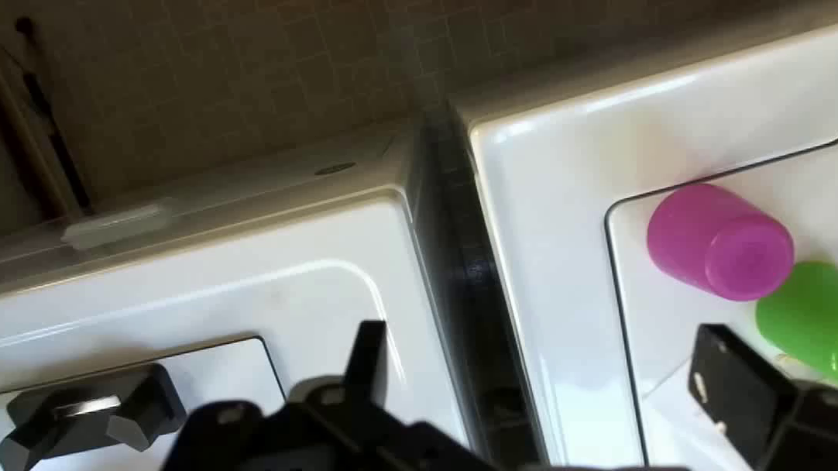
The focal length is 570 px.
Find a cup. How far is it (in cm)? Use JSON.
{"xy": [720, 245], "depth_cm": 35.1}
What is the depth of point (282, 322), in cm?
46.3
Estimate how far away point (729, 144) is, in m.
0.415
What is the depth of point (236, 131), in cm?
134.7
